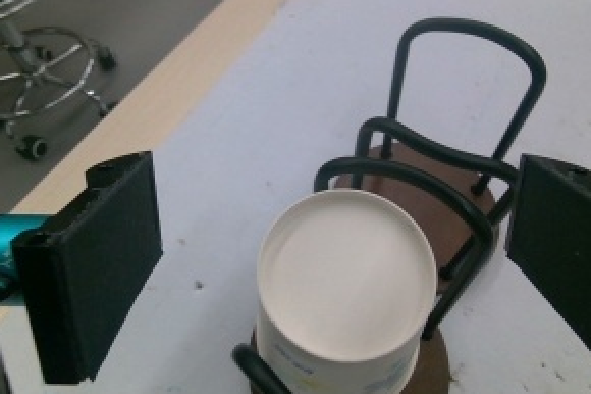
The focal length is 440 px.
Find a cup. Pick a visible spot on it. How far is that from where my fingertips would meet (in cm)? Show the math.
Where the fingertips would meet: pixel (331, 200), depth ~ 11.4 cm
Cup: pixel (341, 294), depth ~ 12.7 cm
Forward = object depth - fingertip depth = 12.7 - 11.4 = 1.3 cm
Right of the fingertips ~ 0.4 cm
Down from the fingertips ~ 2.8 cm
Distance = sqrt(forward**2 + right**2 + down**2) = sqrt(1.3**2 + 0.4**2 + 2.8**2) = 3.1 cm
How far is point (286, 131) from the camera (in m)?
0.336
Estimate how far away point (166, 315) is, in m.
0.265
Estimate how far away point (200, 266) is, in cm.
28.0
